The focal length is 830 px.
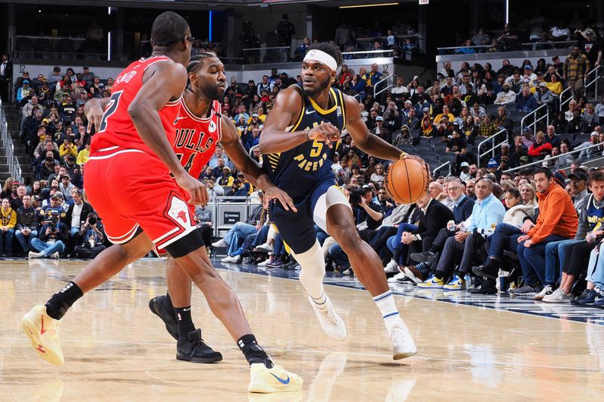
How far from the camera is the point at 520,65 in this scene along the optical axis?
2231cm

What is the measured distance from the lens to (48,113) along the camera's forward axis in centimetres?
2216

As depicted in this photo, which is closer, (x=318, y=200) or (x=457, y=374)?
(x=457, y=374)

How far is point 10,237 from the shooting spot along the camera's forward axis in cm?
1477

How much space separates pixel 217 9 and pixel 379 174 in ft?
51.9

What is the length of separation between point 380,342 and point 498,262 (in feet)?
13.0

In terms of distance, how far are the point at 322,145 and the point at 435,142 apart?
13.7 meters

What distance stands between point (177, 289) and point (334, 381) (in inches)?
43.4

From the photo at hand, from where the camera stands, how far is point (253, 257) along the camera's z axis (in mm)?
13969

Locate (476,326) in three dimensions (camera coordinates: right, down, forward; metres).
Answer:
(1.27, 0.91, 6.01)

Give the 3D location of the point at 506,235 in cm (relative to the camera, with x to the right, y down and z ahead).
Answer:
(220, 37, 887)

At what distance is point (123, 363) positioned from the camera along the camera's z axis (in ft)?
13.9

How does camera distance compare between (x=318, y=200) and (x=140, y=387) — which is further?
(x=318, y=200)

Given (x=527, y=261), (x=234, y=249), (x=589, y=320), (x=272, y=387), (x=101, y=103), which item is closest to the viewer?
(x=272, y=387)

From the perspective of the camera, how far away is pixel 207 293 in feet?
12.4

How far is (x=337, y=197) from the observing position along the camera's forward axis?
493 centimetres

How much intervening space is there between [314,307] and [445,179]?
5842 millimetres

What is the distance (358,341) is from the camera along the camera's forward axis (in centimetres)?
523

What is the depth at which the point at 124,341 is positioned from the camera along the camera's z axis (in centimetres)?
498

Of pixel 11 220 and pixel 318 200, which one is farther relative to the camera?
pixel 11 220

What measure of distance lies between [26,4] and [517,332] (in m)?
26.0

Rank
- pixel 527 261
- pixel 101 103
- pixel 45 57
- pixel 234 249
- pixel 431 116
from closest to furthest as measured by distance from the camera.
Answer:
pixel 101 103
pixel 527 261
pixel 234 249
pixel 431 116
pixel 45 57

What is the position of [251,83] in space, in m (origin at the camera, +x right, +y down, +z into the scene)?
(-1.47, -3.42, 24.06)
